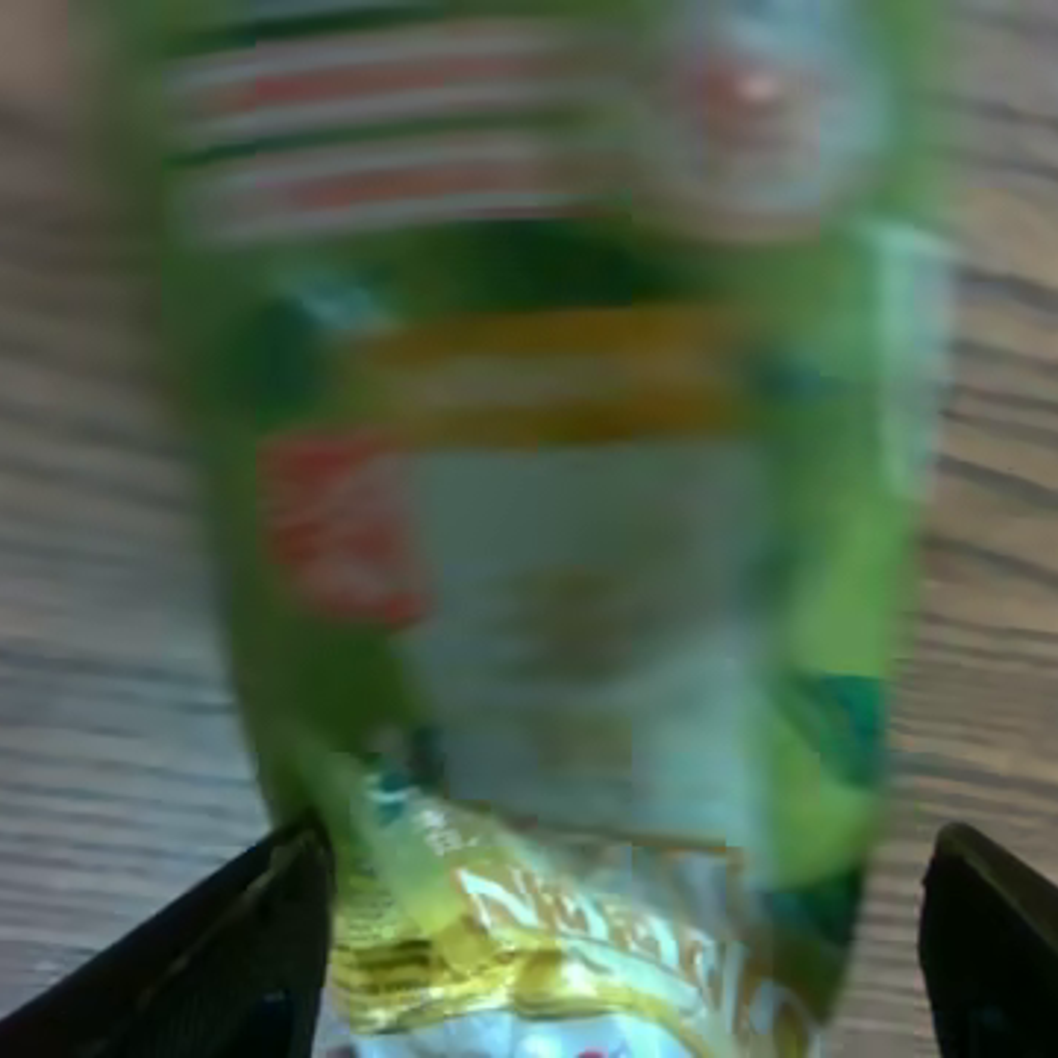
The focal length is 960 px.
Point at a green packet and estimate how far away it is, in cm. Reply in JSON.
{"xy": [545, 221], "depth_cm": 9.9}
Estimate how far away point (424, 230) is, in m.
0.098
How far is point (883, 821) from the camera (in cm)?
13.1
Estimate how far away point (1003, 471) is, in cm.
11.7
